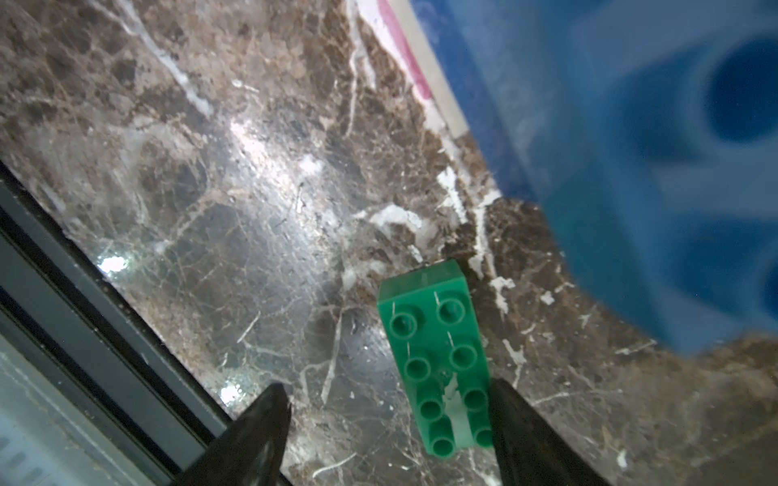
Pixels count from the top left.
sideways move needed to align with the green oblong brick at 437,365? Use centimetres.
Roughly 1.7 cm to the right.
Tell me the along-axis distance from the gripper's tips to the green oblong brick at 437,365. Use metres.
About 0.005 m, forward only.
